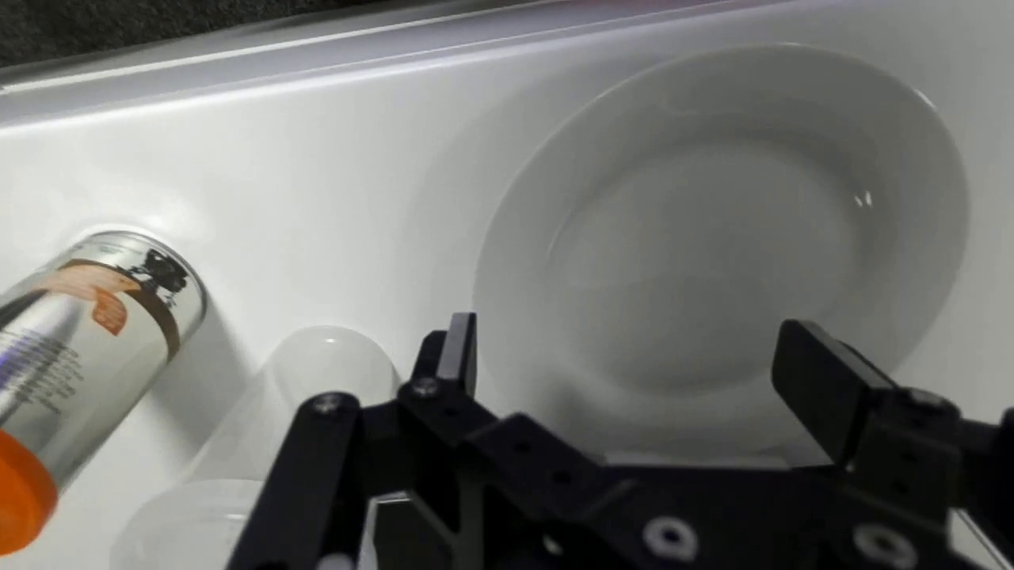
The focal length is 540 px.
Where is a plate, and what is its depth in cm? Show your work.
Position in the image: (713, 238)
Edges: (483, 248), (961, 260)
Span in the image = √((961 - 483)² + (260 - 248)²) = 478 px
Real span ≈ 24.2 cm
Distance = focal length × real span / span in the image = 540 × 24.2 / 478 = 27.3 cm
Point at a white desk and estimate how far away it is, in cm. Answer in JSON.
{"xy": [317, 206], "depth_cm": 27.4}
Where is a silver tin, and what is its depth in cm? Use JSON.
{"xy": [102, 340], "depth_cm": 22.9}
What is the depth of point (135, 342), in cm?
24.3
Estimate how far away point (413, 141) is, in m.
0.26
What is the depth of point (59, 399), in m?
0.20
